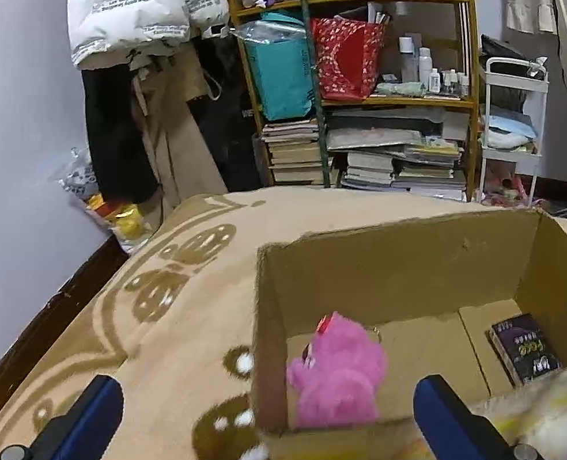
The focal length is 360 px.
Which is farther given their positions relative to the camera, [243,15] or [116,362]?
[243,15]

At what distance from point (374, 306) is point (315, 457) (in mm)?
157

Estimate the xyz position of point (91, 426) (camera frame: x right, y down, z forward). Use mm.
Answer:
(-51, 51, 74)

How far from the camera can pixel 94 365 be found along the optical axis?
0.335 m

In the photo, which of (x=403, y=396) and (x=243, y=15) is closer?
(x=403, y=396)

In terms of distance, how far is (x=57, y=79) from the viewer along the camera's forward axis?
37.79 inches

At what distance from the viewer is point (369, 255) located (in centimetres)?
26.3

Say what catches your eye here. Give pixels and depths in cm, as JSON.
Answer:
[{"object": "beige patterned blanket", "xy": [170, 316], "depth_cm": 36.0}]

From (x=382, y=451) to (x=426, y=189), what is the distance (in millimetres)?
1060

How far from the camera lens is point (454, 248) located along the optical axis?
0.860 feet

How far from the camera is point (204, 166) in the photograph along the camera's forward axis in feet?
3.706

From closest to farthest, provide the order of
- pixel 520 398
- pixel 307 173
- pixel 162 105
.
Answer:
pixel 520 398, pixel 162 105, pixel 307 173

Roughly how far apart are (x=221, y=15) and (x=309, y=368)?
961mm

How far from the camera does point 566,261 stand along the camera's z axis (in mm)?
216

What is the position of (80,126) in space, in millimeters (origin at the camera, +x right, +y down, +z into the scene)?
(-702, -387, 1074)

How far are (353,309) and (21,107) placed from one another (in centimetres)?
115.4

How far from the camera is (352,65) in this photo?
37.14 inches

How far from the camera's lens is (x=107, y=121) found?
91.8 cm
